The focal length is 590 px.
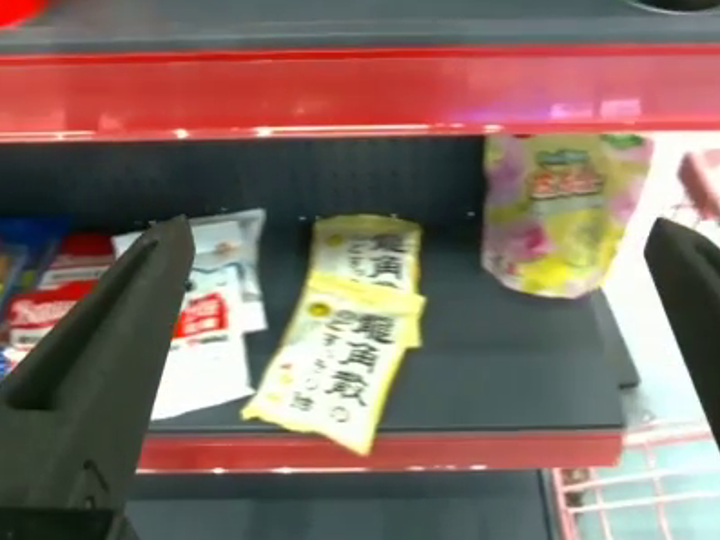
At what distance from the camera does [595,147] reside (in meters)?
0.60

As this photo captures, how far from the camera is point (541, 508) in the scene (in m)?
0.91

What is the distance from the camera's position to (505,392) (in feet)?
2.01

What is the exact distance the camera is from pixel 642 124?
11.05 inches

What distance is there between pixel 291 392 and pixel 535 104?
0.40 m

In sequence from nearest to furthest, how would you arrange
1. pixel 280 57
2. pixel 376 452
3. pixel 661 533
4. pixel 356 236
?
pixel 280 57 < pixel 376 452 < pixel 356 236 < pixel 661 533

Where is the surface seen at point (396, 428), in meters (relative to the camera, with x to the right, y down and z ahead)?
(0.037, 0.158, 0.591)

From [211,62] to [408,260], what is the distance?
1.492 ft

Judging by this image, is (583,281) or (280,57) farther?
(583,281)

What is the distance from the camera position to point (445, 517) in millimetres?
908

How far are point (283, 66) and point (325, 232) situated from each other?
47.0 cm

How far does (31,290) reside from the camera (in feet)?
2.24

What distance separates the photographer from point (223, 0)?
29.6cm

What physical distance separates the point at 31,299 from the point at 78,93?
464 mm

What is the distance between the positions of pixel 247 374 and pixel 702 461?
83.7 centimetres

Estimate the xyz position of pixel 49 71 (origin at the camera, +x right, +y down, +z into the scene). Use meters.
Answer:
(-0.143, -0.092, 0.277)

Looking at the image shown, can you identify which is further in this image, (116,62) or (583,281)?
(583,281)

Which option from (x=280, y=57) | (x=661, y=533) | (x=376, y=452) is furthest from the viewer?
(x=661, y=533)

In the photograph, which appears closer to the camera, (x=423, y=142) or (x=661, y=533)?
(x=423, y=142)

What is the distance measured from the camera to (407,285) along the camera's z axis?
2.226 feet

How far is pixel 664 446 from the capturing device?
3.377 ft

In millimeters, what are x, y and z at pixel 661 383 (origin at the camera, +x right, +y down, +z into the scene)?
(570, 215, 1118)

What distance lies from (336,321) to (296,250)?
135 millimetres
